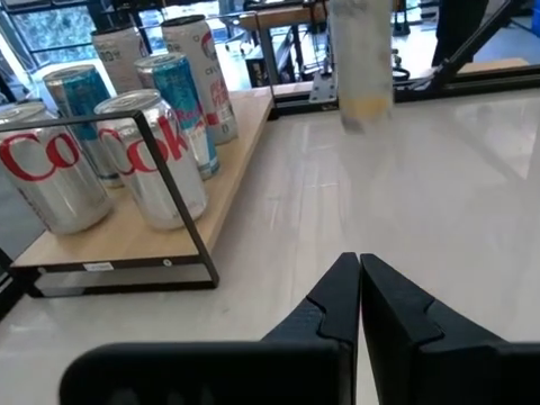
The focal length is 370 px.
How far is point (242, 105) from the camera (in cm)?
62.1
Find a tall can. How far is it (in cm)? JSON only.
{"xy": [187, 29], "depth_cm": 41.2}
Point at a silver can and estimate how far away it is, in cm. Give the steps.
Position in the image: (119, 45)
Edges: (104, 65), (144, 47)
Apparent size = √((144 − 104)² + (65 − 47)²) = 44 px
Real size ≈ 5.4 cm
Distance from the camera = focal length × real size ÷ apparent size = 370 × 5.4 ÷ 44 = 45.4 cm
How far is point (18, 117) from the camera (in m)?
0.310
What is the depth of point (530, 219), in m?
0.381
